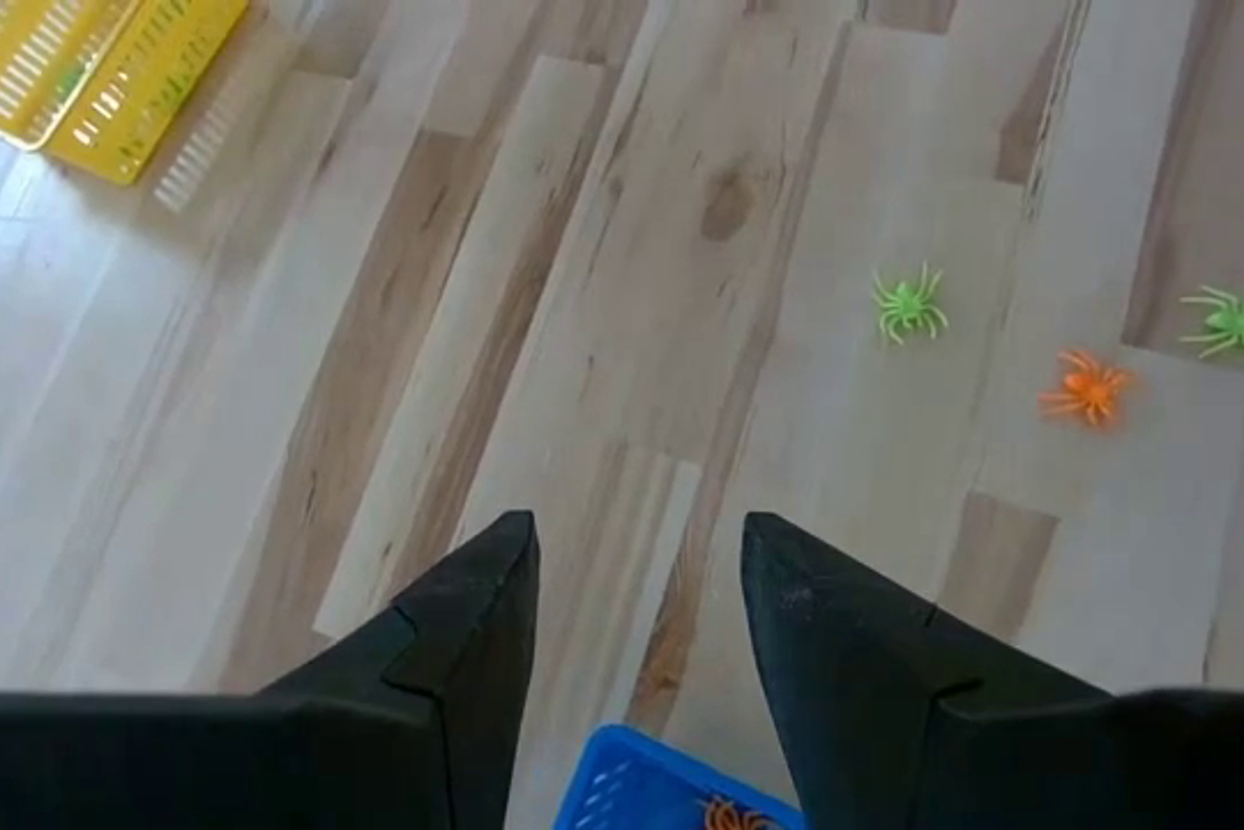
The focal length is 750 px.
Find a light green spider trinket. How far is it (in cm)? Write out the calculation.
Location: (911, 314)
Endpoints: (878, 308), (933, 300)
Size in the image = √((933 − 878)² + (308 − 300)²) = 56 px
True size ≈ 2.1 cm
Distance from the camera = focal length × true size / size in the image = 750 × 2.1 / 56 = 28.1 cm
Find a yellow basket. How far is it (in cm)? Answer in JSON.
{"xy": [31, 81], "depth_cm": 39.1}
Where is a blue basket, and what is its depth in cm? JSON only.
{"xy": [646, 787], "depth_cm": 26.4}
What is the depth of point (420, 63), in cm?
36.4
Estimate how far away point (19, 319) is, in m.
0.37
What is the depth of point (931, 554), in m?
0.27
